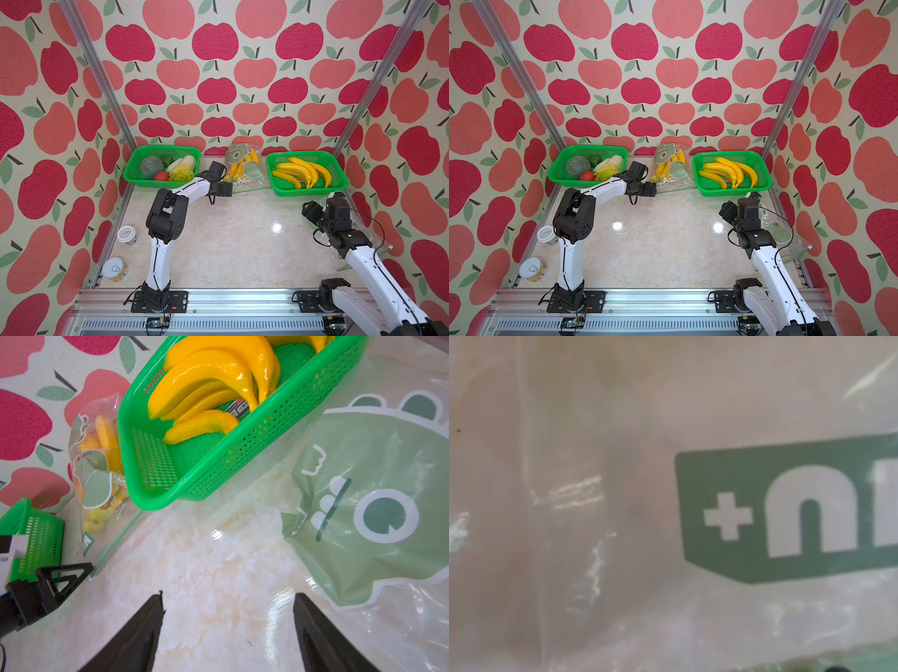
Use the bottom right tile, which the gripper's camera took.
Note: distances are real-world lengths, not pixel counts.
Find the distance between point (775, 558) and point (589, 619). -> Approximately 56 mm.
Estimate depth: point (681, 542). -> Approximately 136 mm.
Of point (605, 408) and point (793, 577), which lies nearer to the camera? -> Point (605, 408).
So how far is point (662, 527) from point (681, 542)? -> Approximately 7 mm.
What's the range from the camera to point (589, 619)? -> Approximately 129 mm.
What's the spatial distance between point (576, 555) and point (793, 577)? -> Approximately 64 mm.
